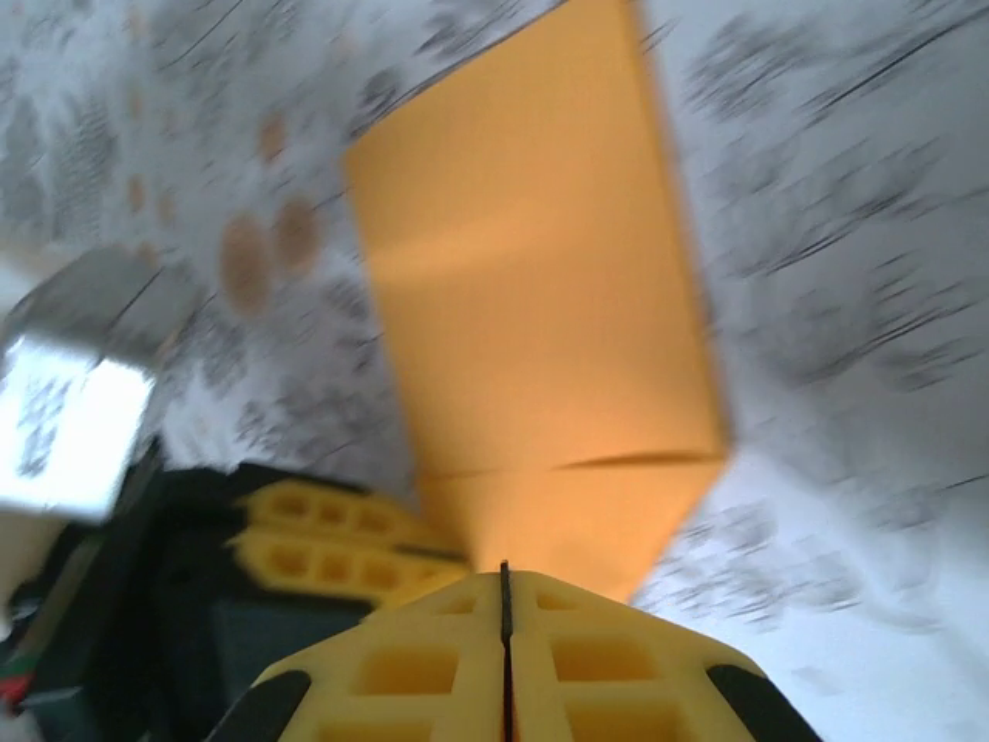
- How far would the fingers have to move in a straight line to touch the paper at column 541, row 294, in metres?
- 0.076 metres.
